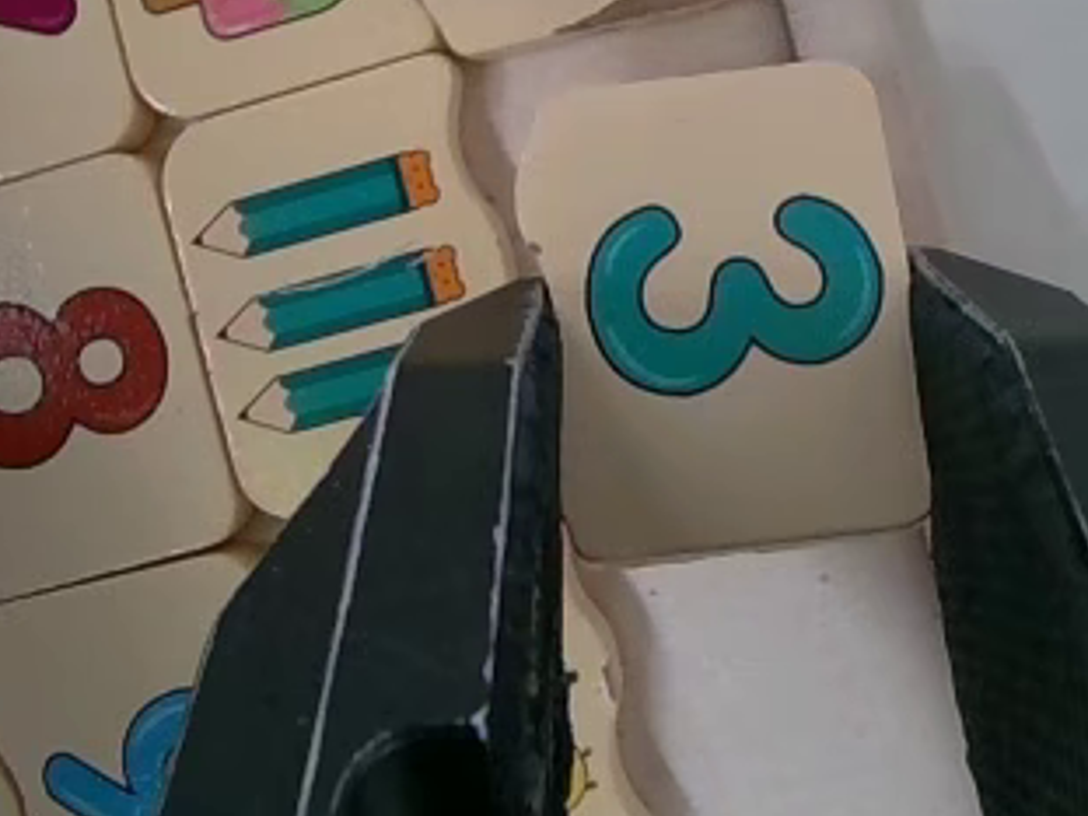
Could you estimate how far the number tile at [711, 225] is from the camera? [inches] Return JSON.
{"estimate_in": 4.0}
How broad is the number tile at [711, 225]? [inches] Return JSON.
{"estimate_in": 1.0}
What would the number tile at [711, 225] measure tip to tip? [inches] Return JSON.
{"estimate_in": 1.4}
